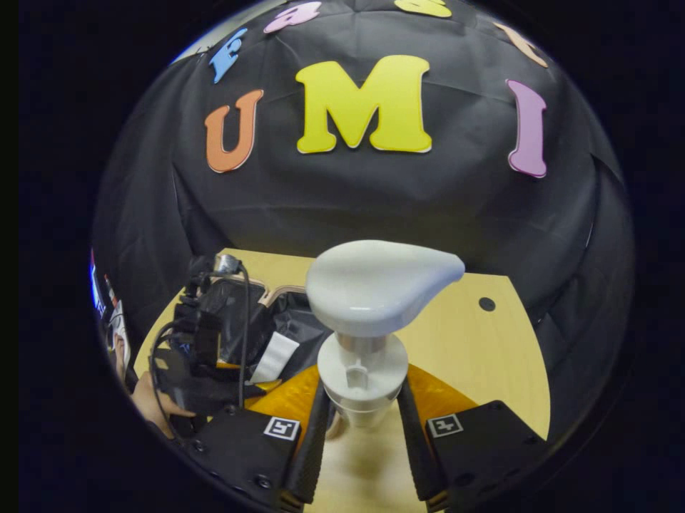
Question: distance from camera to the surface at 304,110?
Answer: about 53.0 cm

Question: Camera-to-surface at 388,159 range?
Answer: about 58.2 cm

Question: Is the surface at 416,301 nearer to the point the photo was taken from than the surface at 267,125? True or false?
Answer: true

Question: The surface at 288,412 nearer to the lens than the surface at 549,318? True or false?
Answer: true

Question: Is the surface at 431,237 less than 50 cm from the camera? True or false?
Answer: false

